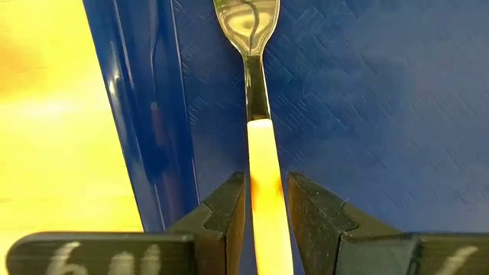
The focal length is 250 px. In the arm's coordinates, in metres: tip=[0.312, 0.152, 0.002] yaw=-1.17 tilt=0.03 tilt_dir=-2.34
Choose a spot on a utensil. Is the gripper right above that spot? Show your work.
Utensil: at (248, 17)
Where the gripper would land: (269, 182)
Error right in the picture ≈ -0.009 m
Error up in the picture ≈ 0.067 m
Picture right, in the arm's axes = (cos(yaw), sin(yaw)) = (cos(-1.17), sin(-1.17)) = (0.390, -0.921)
Picture up, in the arm's axes = (-sin(yaw), cos(yaw)) = (0.921, 0.390)
Move = error right × picture right + error up × picture up = -0.009 × (0.390, -0.921) + 0.067 × (0.921, 0.390) = (0.058, 0.034) m
New position = tip + move = (0.312, 0.152) + (0.058, 0.034) = (0.370, 0.186) m
Length of the move = √(0.058² + 0.034²) = 0.067 m
Lined up (within 0.02 m)? 0.067 ≥ 0.02, so no
